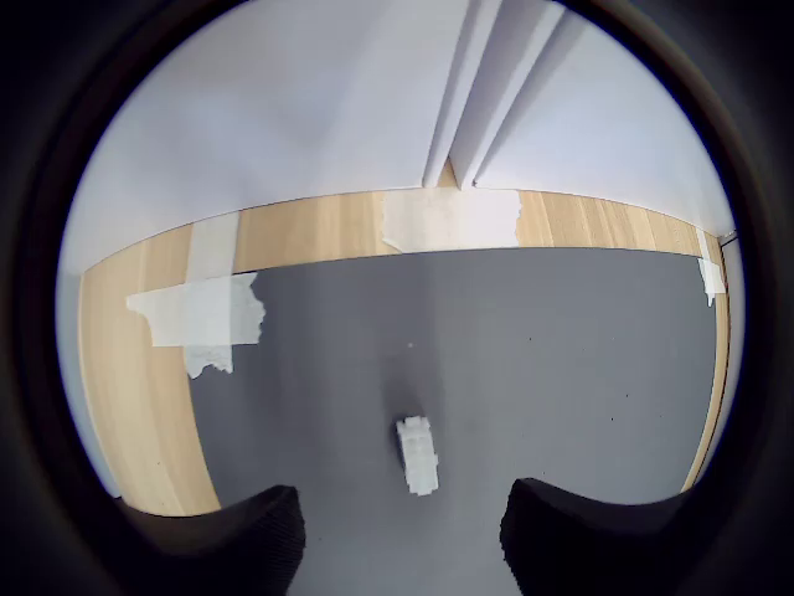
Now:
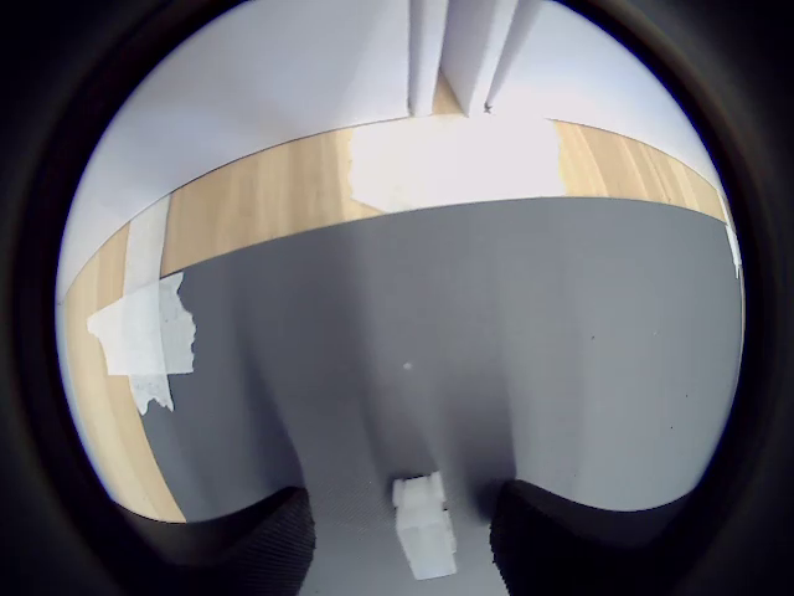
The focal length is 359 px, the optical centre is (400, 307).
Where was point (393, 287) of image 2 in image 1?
[405, 297]
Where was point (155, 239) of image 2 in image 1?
[226, 243]
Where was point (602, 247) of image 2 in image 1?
[542, 281]
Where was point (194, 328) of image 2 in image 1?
[264, 312]
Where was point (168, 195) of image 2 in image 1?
[236, 212]
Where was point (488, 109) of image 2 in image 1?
[474, 184]
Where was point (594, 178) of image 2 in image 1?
[544, 232]
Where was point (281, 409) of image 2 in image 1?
[325, 369]
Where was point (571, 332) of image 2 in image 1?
[514, 333]
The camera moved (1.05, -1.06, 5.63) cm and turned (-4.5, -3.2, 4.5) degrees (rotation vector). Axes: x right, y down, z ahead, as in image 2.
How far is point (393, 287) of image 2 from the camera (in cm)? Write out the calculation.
In image 1: (405, 297)
Lens distortion: small
With the camera's turn undone = (405, 297) rotated by (4.5, 3.2, -4.5) degrees = (423, 267)
Disparity in x = 423 − 393 = 30 px
Pixels from centre = 423 − 400 = 23 px
Depth = (focal length × move right − pixels from centre × move ahead) / disparity = (359 × 1.05 − 23 × 5.63) / 30 = (376.95 − 129.49) / 30 = 247.46 / 30 = 8.2 cm
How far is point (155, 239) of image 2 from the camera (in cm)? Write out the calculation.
In image 1: (226, 243)
Lens distortion: too large to triangulate
Estimated depth ≈ 8.6 cm
